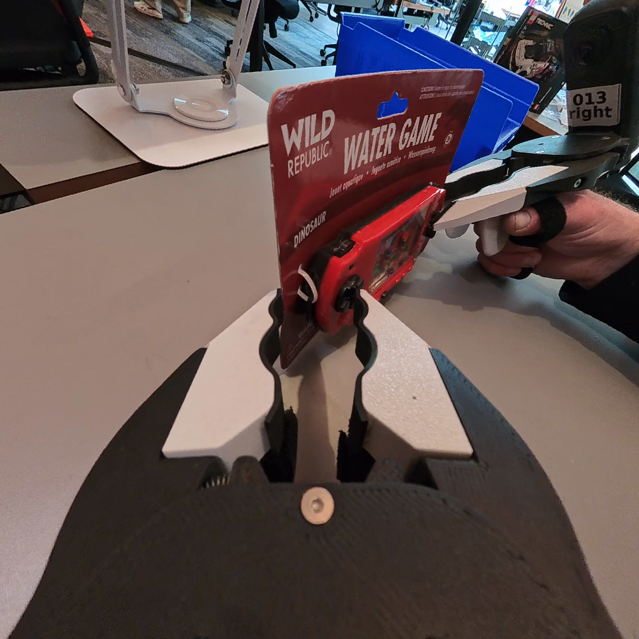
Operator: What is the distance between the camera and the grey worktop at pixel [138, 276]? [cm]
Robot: Around 19.6 centimeters.
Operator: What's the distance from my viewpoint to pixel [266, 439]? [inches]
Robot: Around 2.8 inches.
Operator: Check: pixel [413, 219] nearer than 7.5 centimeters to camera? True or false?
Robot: False.
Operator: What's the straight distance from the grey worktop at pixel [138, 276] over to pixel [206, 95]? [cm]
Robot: Around 30.8 centimeters.
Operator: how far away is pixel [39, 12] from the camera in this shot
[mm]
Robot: Around 788 millimeters.
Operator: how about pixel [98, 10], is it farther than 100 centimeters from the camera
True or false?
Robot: True.
